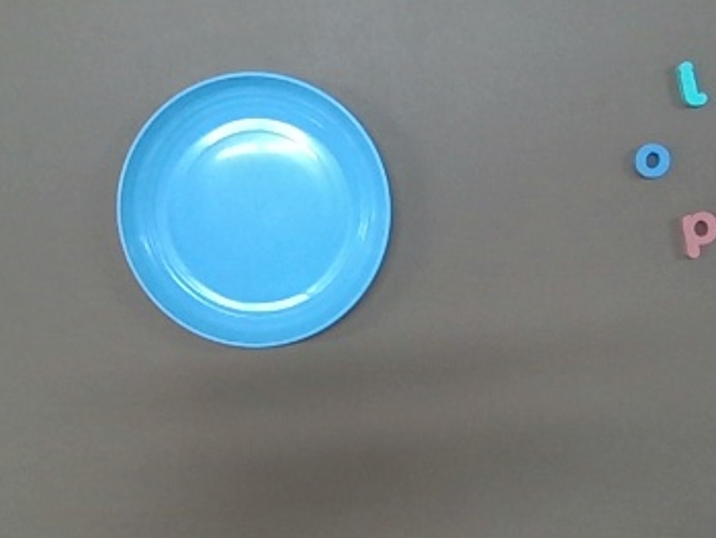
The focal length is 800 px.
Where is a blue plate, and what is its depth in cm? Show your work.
Location: (254, 209)
Edges: (117, 210), (391, 210)
Apparent span = 391 − 117 = 274 px
Physical span ≈ 19.9 cm
Distance from the camera = focal length × physical span / apparent span = 800 × 19.9 / 274 = 58.1 cm
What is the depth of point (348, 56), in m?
0.576
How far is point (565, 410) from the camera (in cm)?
59.9
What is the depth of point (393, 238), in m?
0.589
